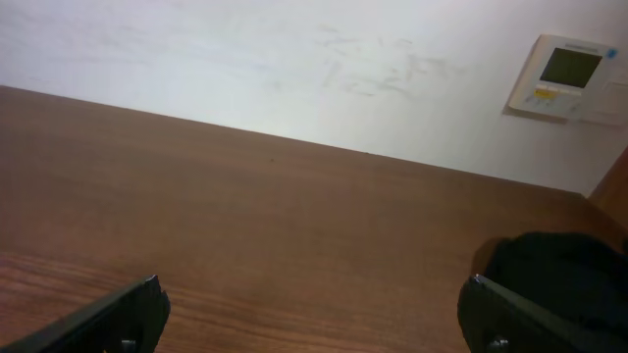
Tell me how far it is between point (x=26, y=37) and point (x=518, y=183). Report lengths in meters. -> Approximately 0.964 metres
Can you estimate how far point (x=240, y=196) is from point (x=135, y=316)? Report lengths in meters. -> Approximately 0.349 metres
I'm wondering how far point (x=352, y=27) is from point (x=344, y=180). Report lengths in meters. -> Approximately 0.253 metres
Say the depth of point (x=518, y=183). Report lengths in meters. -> Approximately 0.634 metres
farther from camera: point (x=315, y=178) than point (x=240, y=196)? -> Yes
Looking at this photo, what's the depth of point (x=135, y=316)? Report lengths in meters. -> Approximately 0.081 metres
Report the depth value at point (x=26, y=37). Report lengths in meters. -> Approximately 0.565 metres
